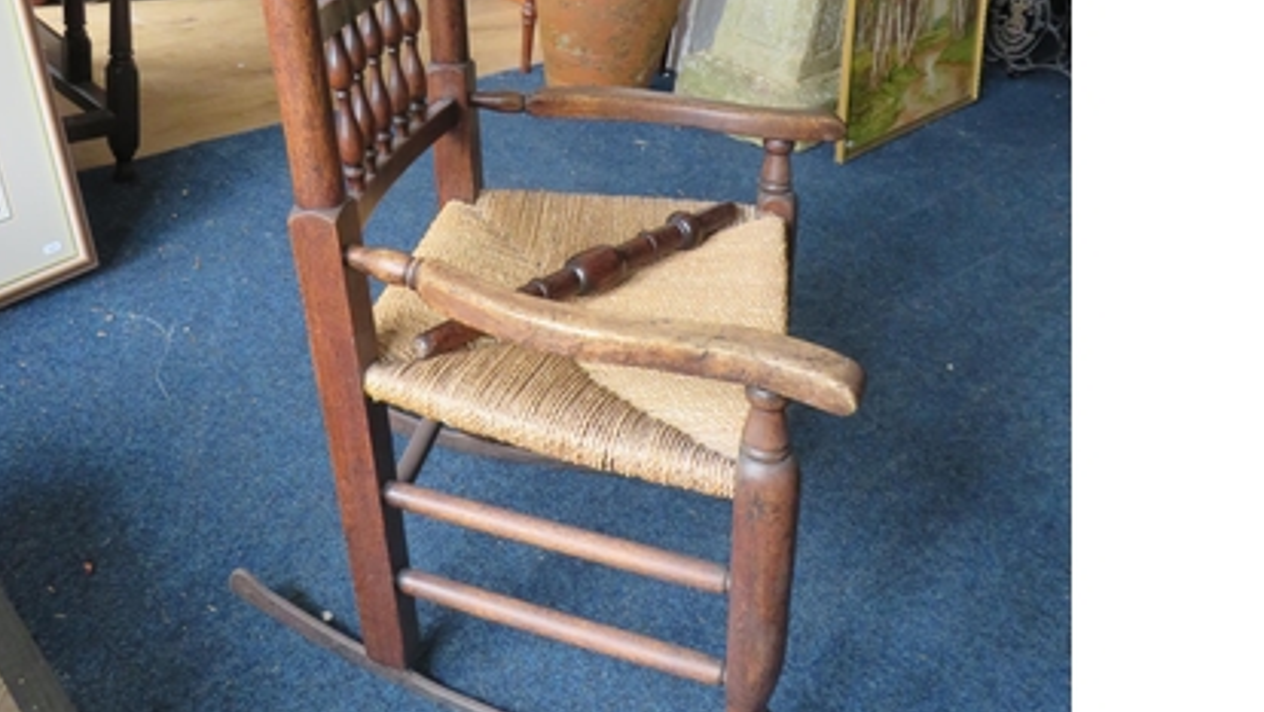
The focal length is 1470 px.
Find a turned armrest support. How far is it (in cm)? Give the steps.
Location: (624, 340)
Edge pixels: (349, 261), (862, 389)
Apparent size = sqrt((862 - 349)^2 + (389 - 261)^2) = 529 px
Physical size: about 40.7 cm
Distance from the camera = focal length * physical size / apparent size = 1470 * 40.7 / 529 = 113.1 cm
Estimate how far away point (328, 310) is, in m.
1.283
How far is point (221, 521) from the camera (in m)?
1.643
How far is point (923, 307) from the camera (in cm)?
218.6
